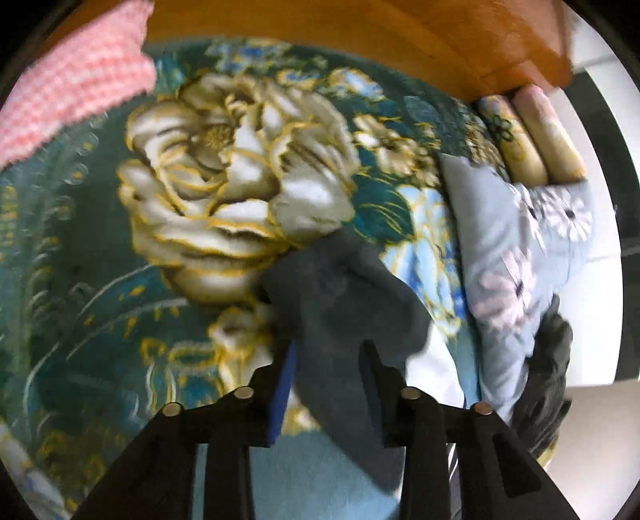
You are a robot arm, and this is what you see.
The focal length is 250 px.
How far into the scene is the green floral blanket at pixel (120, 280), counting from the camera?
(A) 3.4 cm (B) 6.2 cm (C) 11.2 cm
C
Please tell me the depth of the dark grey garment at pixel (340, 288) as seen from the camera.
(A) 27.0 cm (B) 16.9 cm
B
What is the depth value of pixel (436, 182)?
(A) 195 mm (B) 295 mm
B
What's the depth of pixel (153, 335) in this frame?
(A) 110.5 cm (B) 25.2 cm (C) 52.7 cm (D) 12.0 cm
D
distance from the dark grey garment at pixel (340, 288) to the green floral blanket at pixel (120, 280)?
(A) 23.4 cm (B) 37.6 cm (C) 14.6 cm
C
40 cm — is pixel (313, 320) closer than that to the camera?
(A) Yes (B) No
A
